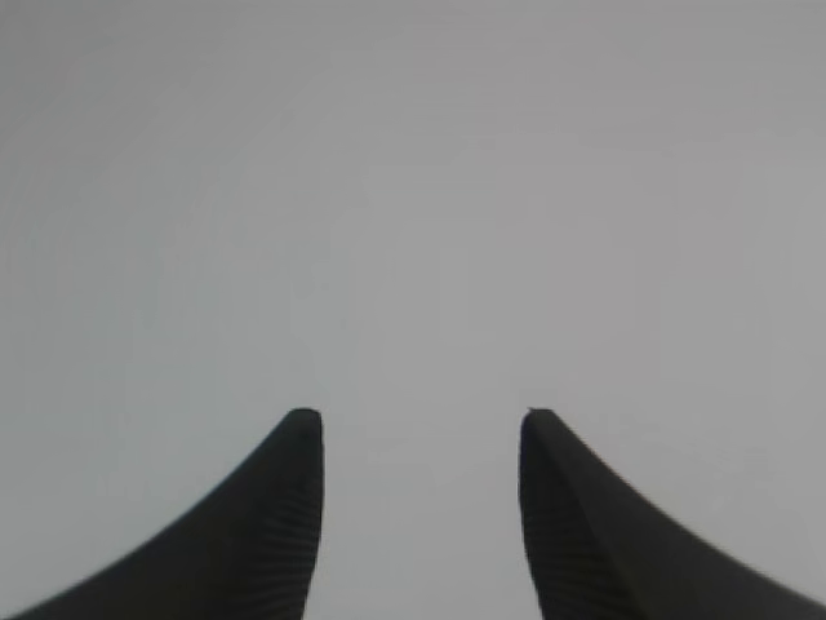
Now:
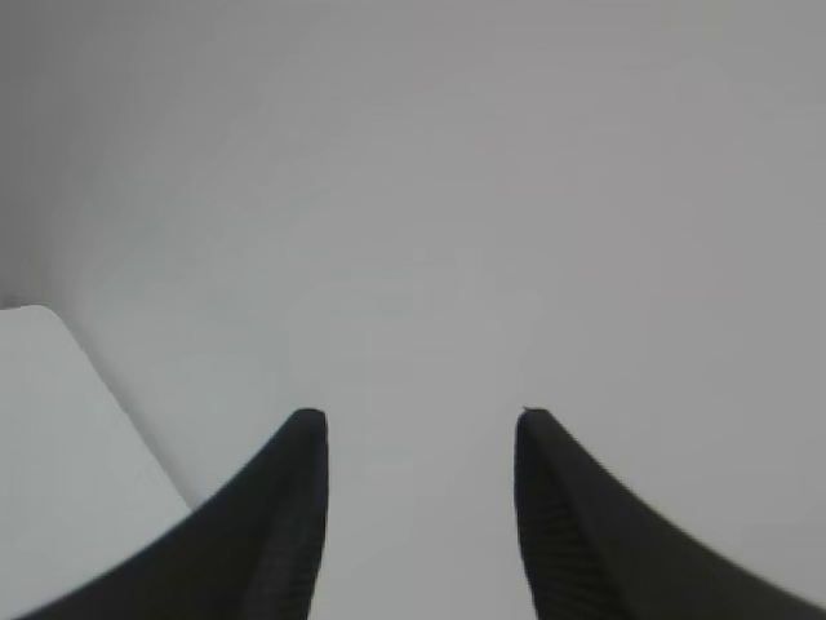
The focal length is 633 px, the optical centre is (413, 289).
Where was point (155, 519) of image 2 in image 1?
out of view
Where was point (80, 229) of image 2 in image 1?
out of view
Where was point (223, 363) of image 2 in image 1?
out of view
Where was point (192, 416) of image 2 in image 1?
out of view
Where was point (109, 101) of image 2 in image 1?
out of view
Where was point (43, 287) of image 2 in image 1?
out of view
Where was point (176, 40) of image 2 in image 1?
out of view
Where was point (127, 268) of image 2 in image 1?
out of view
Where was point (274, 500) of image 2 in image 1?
on the gripper
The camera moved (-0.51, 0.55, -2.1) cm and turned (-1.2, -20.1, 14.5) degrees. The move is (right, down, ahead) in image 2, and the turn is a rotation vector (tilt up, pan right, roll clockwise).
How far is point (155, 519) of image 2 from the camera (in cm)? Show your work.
Match in image 1: out of view, so can't triangulate
Estimated depth: about 71.7 cm
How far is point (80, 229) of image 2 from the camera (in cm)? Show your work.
Match in image 1: out of view, so can't triangulate
Estimated depth: about 74.3 cm
